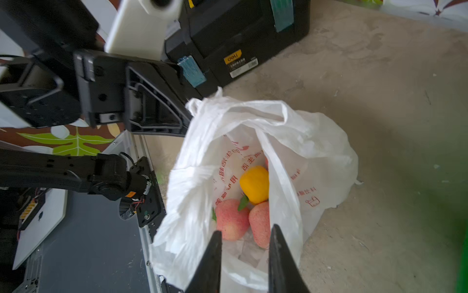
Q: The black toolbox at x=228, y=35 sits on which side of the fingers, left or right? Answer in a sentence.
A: For alignment with the black toolbox, the direction of travel is left.
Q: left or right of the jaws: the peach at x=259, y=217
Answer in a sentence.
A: With the gripper as reference, the peach at x=259, y=217 sits to the right.
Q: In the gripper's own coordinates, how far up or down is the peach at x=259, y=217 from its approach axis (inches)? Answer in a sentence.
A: In the gripper frame, the vertical correction needed to align with the peach at x=259, y=217 is 5.0 in down.
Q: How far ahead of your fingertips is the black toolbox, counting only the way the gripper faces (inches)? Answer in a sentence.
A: Only counting the approach direction, the black toolbox is forward of the fingertip plane by 15.7 in.
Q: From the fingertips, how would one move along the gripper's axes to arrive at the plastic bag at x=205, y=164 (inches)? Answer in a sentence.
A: The end effector reaches the plastic bag with its fingertips after moving 0.8 in to the left, 1.1 in up and 1.2 in forward.
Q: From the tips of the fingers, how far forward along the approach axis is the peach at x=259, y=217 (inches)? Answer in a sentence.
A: The axial distance from the jaws to the peach at x=259, y=217 is 5.0 in.
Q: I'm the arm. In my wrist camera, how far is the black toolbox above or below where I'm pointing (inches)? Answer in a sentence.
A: The vertical component of the black toolbox's offset from the gripper axis, in the wrist image, is 5.3 in up.
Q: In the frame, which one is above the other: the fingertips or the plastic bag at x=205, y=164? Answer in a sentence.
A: The plastic bag at x=205, y=164 appears above the fingertips in the frame.
